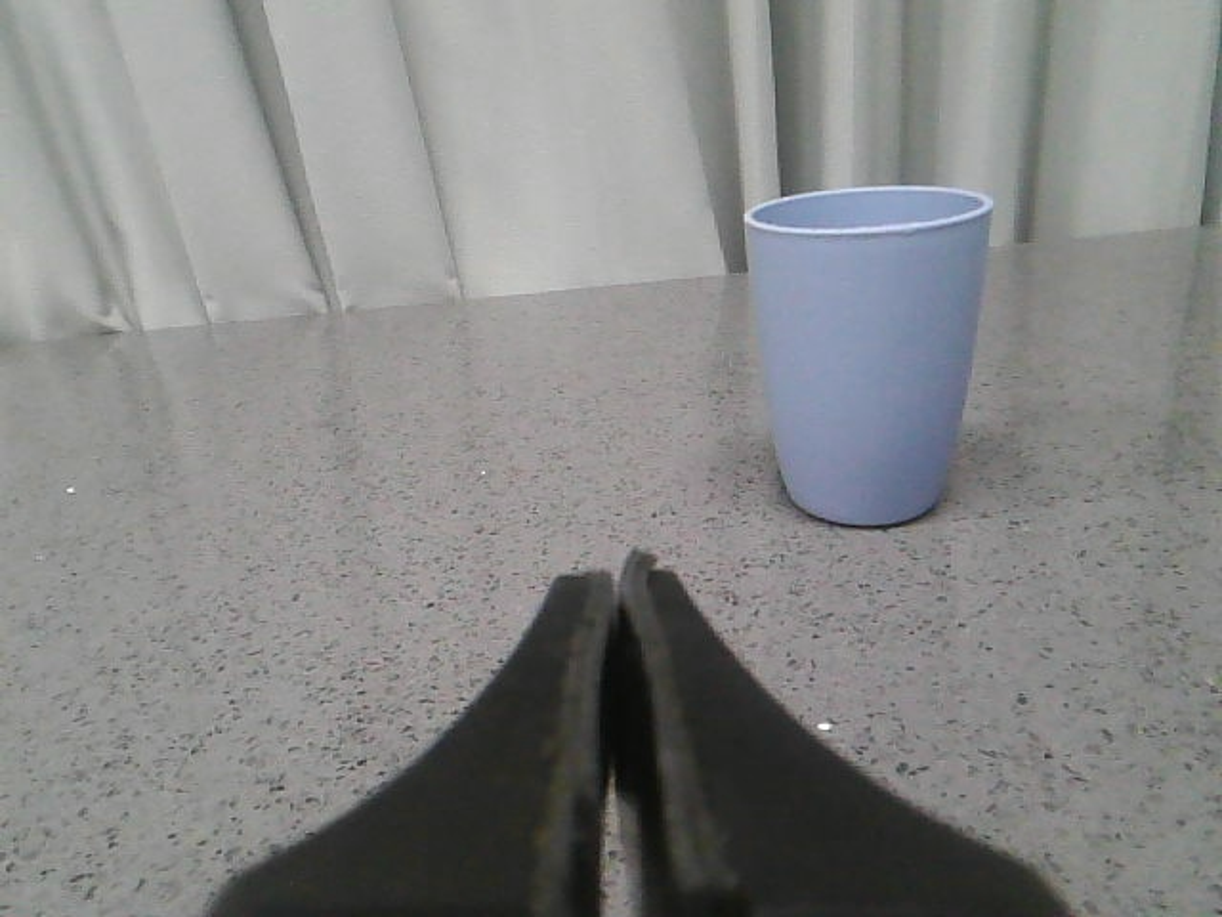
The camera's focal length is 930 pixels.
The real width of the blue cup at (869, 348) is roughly 2.6 inches.
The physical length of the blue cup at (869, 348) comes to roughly 4.8 inches.
